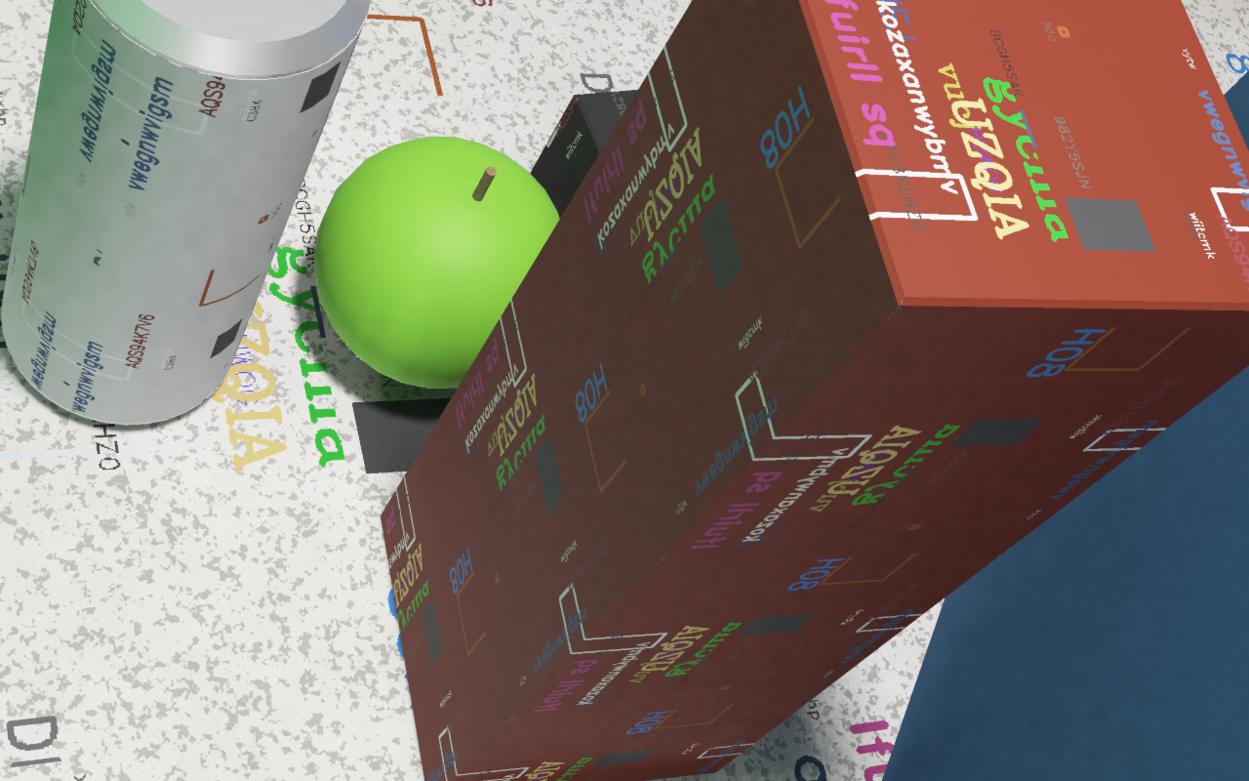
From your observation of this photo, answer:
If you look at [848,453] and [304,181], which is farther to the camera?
[304,181]

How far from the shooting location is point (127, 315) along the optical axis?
361 mm

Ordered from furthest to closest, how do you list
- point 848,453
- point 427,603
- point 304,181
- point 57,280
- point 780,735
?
1. point 304,181
2. point 780,735
3. point 427,603
4. point 57,280
5. point 848,453

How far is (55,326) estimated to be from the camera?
0.372 meters

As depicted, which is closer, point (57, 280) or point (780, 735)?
point (57, 280)

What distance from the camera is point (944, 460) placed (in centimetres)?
27.0

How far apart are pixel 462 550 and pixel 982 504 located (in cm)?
11.9

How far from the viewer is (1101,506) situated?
40.1 centimetres

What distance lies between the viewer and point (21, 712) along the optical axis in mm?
364

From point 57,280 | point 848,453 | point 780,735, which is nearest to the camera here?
point 848,453

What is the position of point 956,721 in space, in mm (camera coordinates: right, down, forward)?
(76, 76, 408)

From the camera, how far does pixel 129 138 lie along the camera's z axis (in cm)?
31.5

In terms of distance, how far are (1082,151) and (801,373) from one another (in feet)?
0.166

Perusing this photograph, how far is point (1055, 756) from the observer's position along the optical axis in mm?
348

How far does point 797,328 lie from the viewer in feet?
0.795

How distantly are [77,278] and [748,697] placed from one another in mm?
160

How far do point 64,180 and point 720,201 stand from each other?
0.462ft

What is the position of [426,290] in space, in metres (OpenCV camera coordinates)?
(-0.044, -0.022, 0.396)

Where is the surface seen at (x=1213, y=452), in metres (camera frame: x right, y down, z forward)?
(0.120, 0.013, 0.360)

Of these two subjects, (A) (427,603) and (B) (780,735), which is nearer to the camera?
(A) (427,603)

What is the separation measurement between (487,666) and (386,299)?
92mm

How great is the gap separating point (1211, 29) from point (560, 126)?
30.1 centimetres

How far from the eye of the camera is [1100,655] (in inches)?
13.99
